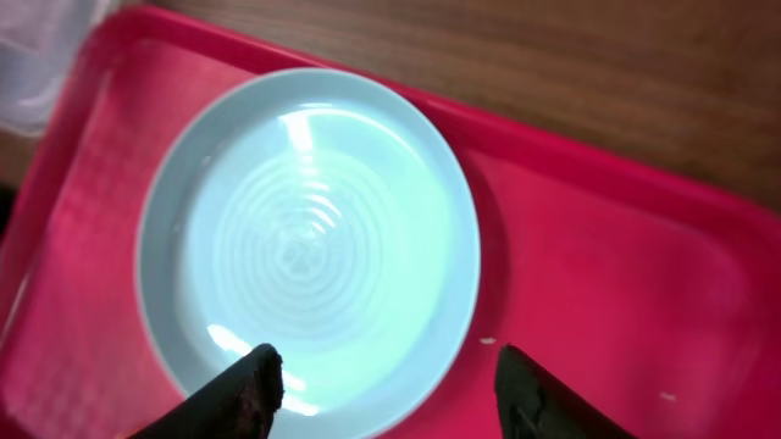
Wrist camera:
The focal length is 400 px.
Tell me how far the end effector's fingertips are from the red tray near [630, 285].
Roughly 127 mm.
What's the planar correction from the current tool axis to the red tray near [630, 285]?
Right by 104 mm / down by 25 mm.
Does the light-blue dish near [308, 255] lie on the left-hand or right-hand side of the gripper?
Left!
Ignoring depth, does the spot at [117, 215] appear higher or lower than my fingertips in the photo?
Higher.
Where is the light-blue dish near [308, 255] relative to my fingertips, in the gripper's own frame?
Left by 42 mm / down by 34 mm / forward by 111 mm.
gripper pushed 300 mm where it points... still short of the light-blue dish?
no
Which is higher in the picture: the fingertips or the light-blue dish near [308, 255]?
The light-blue dish near [308, 255].
